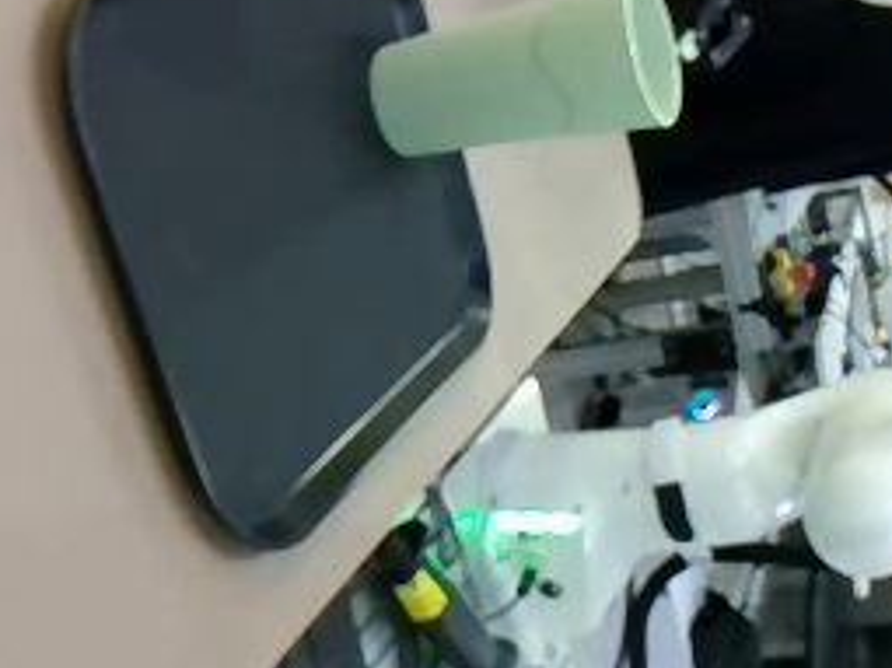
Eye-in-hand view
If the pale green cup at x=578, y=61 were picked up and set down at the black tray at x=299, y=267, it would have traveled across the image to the left.
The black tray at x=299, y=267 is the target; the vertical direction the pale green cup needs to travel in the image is down.
